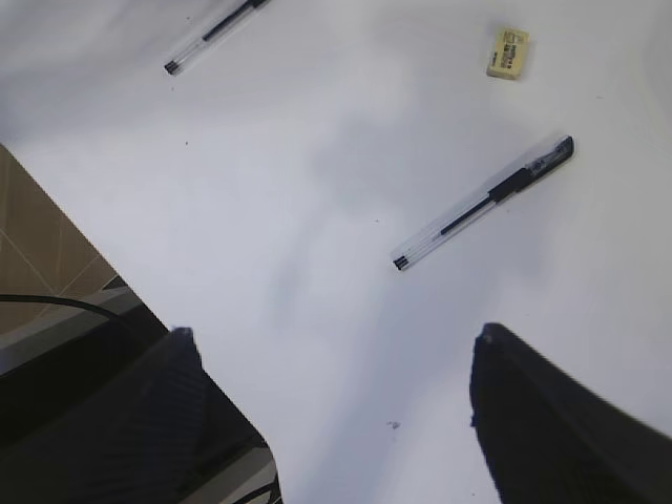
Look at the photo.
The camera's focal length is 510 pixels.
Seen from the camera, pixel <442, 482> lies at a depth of 346 millimetres.
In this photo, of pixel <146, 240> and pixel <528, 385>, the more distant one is pixel <146, 240>.
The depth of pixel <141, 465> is 87 millimetres.
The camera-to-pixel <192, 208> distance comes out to 396 millimetres.
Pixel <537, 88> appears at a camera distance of 373 millimetres.
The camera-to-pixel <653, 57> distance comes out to 366 millimetres.
